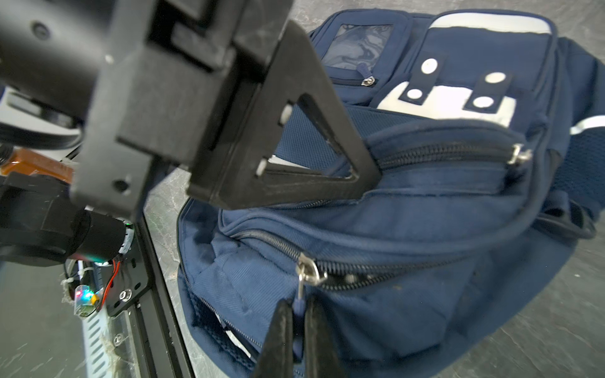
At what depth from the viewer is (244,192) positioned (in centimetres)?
8.3

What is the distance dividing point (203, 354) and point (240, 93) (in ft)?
0.957

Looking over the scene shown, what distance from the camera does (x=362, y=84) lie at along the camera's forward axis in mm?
261

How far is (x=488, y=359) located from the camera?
182 millimetres

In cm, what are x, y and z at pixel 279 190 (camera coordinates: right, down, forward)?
(-0.7, 0.1, 9.0)

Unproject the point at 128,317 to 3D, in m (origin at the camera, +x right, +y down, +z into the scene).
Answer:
(-0.230, 0.168, 0.291)

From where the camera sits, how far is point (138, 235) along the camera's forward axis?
1.102ft

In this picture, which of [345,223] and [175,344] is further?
[175,344]

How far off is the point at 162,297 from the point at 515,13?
0.538 meters

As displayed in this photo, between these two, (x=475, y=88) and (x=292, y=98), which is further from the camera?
(x=475, y=88)

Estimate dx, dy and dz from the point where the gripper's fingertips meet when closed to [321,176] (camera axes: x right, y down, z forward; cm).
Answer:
(1.3, -5.5, 0.8)

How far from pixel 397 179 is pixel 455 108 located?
15.3 cm

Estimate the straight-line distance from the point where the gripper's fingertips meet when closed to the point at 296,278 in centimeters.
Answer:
1.2

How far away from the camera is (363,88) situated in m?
0.259

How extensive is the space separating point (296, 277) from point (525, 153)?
0.128 meters

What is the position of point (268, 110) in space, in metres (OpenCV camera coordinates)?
(-0.009, -0.025, 0.073)

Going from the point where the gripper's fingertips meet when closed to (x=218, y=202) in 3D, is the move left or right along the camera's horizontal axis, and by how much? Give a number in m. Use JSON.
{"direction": "left", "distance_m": 0.028}

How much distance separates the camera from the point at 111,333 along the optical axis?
286mm

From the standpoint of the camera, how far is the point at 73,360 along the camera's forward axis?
0.286m

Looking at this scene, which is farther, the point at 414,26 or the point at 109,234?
the point at 109,234

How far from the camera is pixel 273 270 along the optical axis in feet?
0.353

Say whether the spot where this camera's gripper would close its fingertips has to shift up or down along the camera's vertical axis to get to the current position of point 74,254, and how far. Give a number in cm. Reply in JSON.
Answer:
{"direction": "down", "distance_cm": 3.2}

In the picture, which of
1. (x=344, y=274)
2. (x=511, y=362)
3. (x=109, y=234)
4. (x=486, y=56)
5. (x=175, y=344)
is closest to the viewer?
(x=344, y=274)

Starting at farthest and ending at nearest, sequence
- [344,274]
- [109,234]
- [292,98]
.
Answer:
[109,234] → [344,274] → [292,98]

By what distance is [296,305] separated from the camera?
0.275ft

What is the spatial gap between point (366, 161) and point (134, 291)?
0.353 meters

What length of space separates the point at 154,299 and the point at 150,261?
0.053 metres
